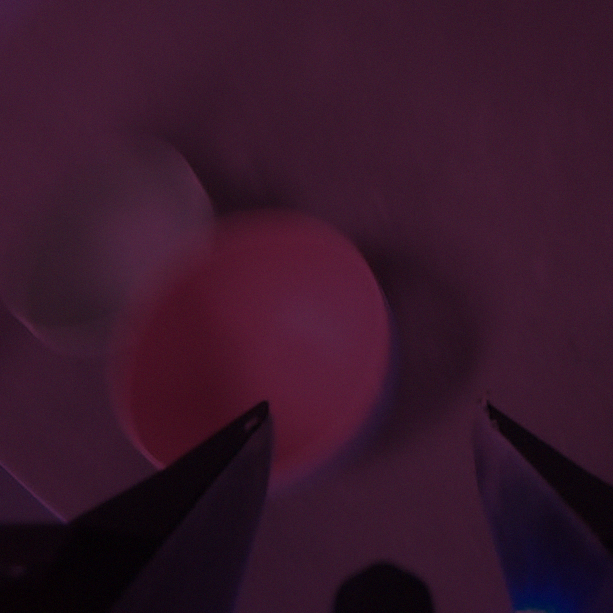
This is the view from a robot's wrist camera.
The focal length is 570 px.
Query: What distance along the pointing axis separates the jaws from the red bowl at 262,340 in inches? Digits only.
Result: 9.4
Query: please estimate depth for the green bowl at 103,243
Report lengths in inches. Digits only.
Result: 17.8
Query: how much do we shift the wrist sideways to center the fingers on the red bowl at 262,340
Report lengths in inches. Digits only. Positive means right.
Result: -2.9
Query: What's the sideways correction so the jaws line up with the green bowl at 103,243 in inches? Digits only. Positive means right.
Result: -8.3
